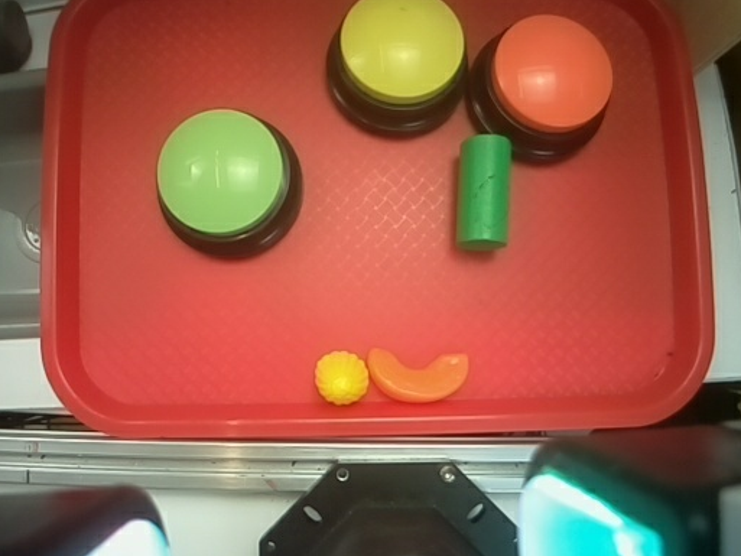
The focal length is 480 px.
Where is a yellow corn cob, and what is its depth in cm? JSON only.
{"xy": [343, 379], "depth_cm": 25.7}
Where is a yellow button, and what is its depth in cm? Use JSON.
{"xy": [403, 46], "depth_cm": 26.0}
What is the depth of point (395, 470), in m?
0.263
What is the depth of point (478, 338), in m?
0.290
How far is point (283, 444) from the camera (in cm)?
27.6
